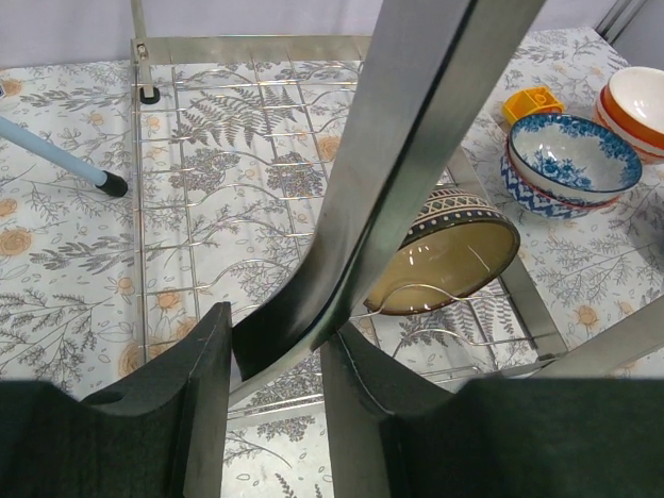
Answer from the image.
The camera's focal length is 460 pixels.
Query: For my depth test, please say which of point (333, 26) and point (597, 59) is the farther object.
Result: Point (597, 59).
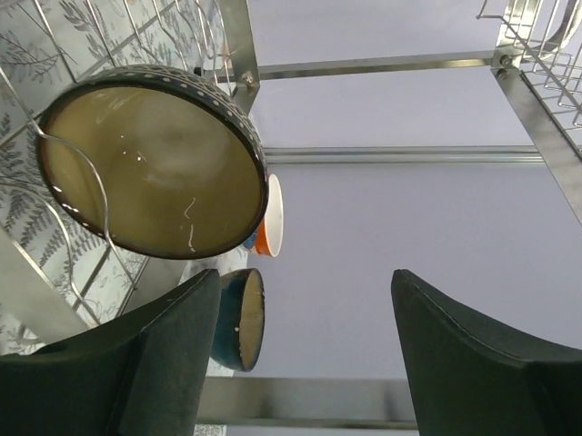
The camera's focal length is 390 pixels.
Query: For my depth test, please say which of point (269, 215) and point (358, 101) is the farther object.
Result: Point (358, 101).
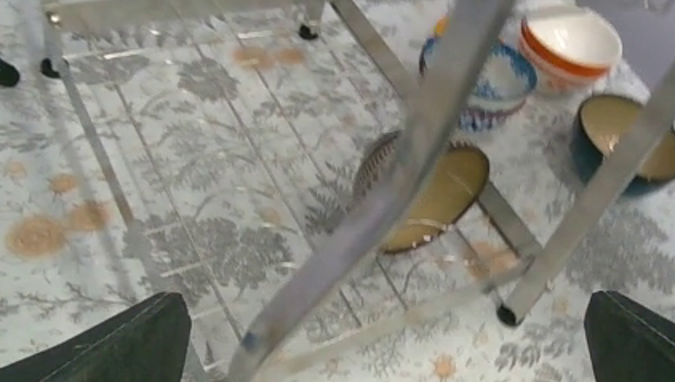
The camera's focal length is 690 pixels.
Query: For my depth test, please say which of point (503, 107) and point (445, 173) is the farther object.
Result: Point (503, 107).
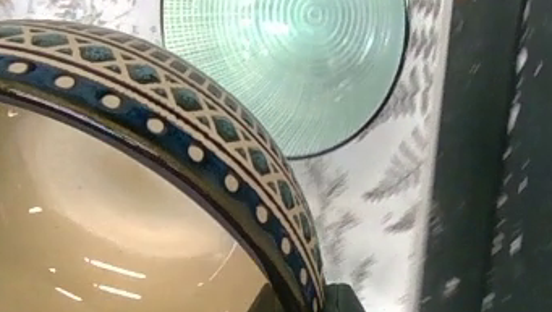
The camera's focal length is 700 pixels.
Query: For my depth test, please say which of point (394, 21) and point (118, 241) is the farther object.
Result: Point (394, 21).
